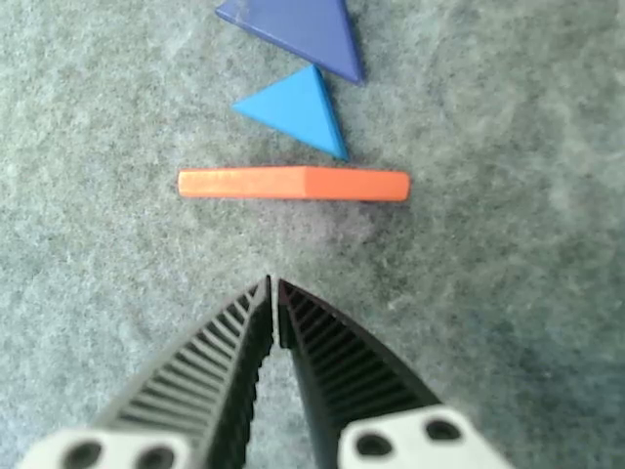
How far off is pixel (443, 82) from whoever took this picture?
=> I'd estimate 0.135 metres.
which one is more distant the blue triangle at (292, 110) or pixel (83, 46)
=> That's pixel (83, 46).
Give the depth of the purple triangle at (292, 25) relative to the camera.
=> I'd say 0.142 metres.
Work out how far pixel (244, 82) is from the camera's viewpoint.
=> Its depth is about 0.156 metres.
